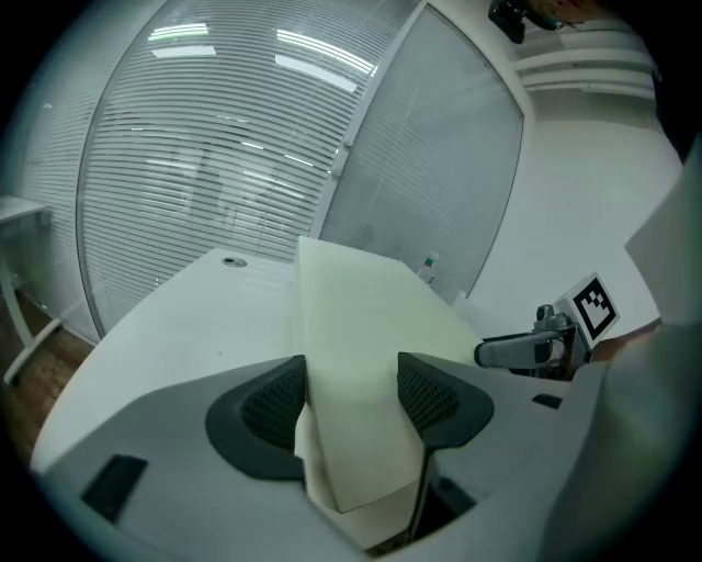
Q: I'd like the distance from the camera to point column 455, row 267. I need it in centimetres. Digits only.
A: 84.8
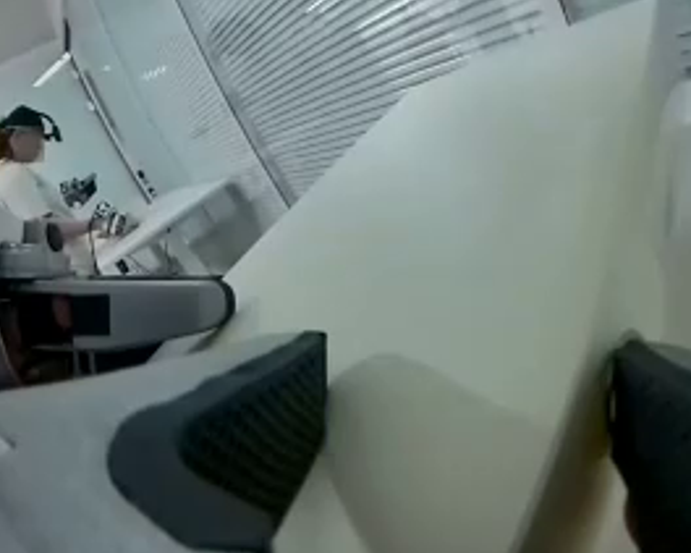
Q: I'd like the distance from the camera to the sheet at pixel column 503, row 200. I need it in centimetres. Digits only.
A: 11.5
